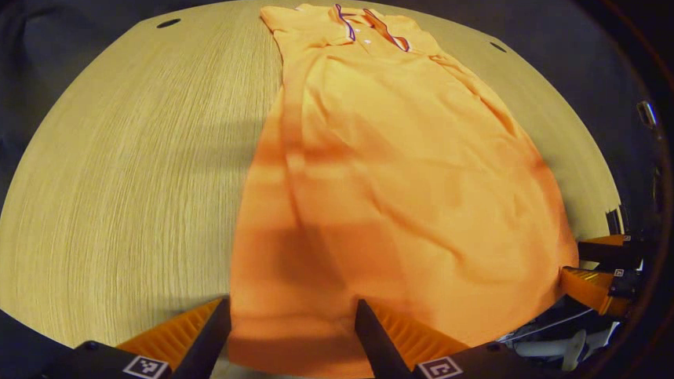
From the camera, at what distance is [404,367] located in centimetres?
7.1

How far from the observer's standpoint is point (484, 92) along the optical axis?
11.27 inches

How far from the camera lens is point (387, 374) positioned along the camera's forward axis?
77 millimetres

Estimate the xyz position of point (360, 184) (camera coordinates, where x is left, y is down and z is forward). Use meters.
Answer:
(-0.017, -0.005, 0.178)

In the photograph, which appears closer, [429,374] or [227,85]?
[429,374]

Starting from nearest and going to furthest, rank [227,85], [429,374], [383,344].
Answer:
1. [429,374]
2. [383,344]
3. [227,85]

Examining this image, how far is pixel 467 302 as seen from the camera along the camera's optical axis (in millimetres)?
148

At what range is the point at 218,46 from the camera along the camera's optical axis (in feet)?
0.880

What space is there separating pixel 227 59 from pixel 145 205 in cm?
22.3

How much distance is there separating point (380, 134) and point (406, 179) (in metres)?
0.049

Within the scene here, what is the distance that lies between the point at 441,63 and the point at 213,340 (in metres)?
0.429

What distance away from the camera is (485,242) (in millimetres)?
173

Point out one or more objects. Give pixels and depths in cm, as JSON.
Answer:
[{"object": "pale wooden table", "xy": [127, 183], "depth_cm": 14.9}]

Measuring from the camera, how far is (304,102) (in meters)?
0.212

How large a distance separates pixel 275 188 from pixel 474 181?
16.5 cm

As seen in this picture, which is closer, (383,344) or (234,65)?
(383,344)

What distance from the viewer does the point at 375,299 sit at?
0.142 m

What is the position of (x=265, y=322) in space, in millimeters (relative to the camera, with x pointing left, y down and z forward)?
(39, 90, 126)
